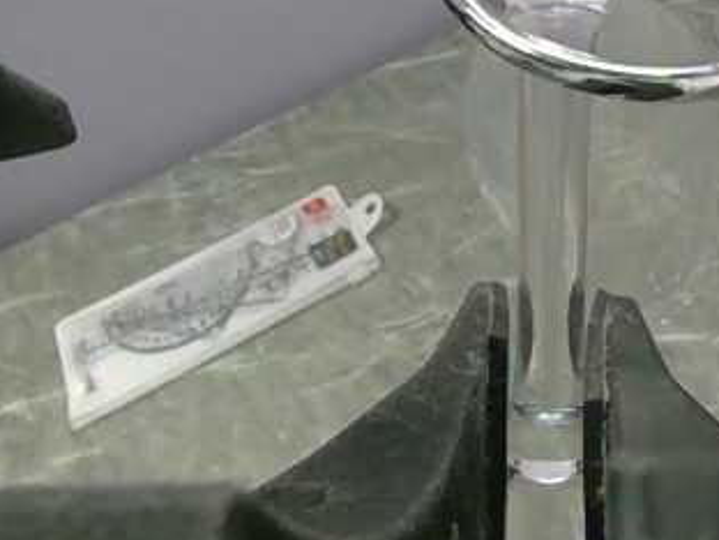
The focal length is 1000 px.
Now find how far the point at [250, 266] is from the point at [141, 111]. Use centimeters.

approx. 15.2 cm

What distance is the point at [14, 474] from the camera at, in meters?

approx. 0.566 m

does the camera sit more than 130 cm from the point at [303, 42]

no

